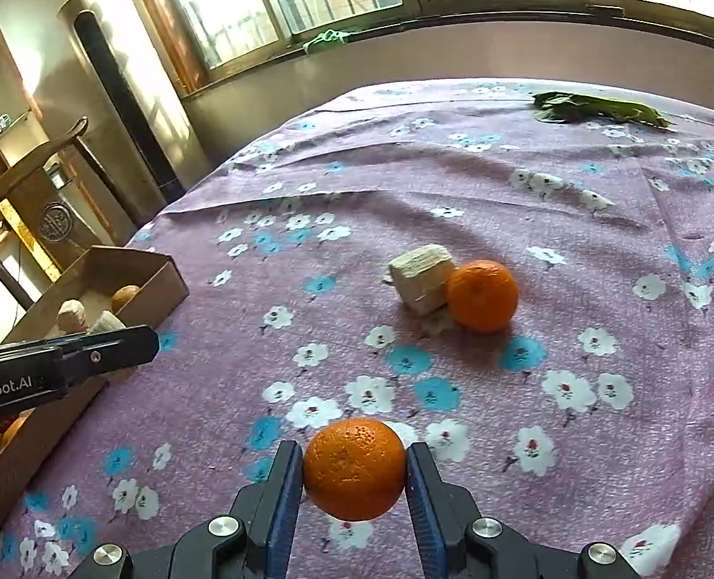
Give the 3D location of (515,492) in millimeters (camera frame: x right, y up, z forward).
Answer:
(63, -77, 128)

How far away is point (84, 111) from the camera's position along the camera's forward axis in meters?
1.590

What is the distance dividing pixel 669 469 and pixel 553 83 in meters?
0.619

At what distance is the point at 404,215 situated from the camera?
0.293m

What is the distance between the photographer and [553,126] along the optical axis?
0.389 meters

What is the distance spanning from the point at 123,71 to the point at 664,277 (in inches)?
81.49

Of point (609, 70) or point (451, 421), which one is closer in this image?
point (451, 421)

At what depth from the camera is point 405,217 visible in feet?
0.960

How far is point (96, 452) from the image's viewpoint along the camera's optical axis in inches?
8.10

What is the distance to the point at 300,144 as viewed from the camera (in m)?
0.529

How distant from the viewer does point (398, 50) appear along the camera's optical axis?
3.991ft

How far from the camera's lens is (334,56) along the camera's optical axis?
1.349m

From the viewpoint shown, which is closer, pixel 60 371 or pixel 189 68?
pixel 60 371

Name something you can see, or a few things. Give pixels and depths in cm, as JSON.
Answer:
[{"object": "orange", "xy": [483, 295], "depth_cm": 18.5}, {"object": "loose pale chunk", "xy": [423, 278], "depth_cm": 20.2}]

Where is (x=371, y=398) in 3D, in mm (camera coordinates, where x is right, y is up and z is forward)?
(7, -53, 184)

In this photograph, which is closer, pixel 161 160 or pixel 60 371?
pixel 60 371

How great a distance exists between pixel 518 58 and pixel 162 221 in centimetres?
115.5

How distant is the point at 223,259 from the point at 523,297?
258 mm
